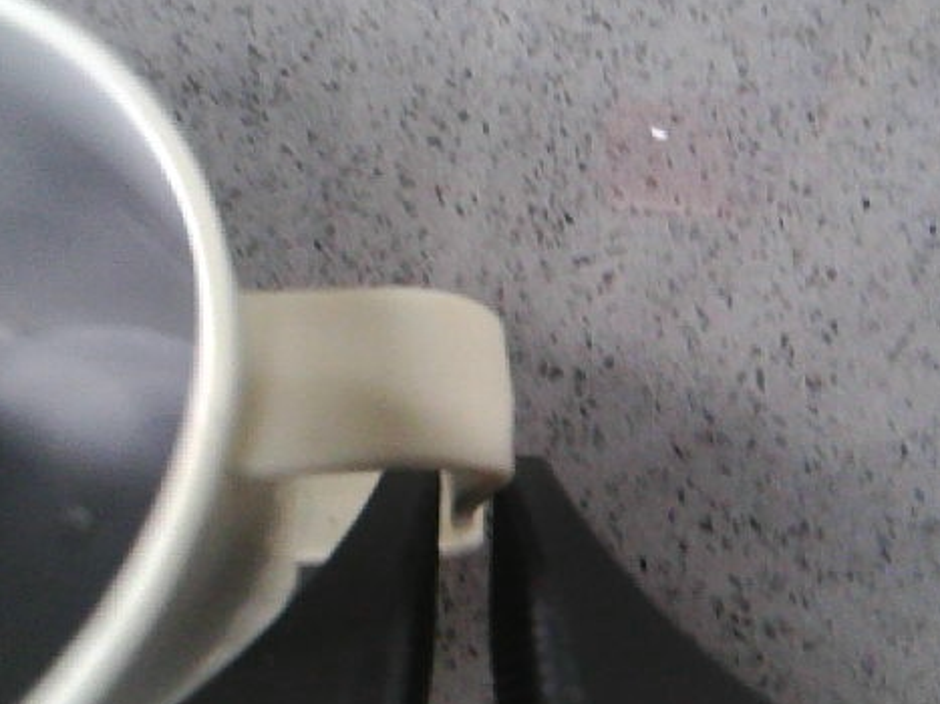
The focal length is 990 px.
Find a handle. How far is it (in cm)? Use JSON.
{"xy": [367, 383], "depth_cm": 9.7}
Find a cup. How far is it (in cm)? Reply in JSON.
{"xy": [93, 449], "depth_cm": 16.4}
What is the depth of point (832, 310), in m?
0.204
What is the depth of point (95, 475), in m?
0.163
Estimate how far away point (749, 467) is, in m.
0.189
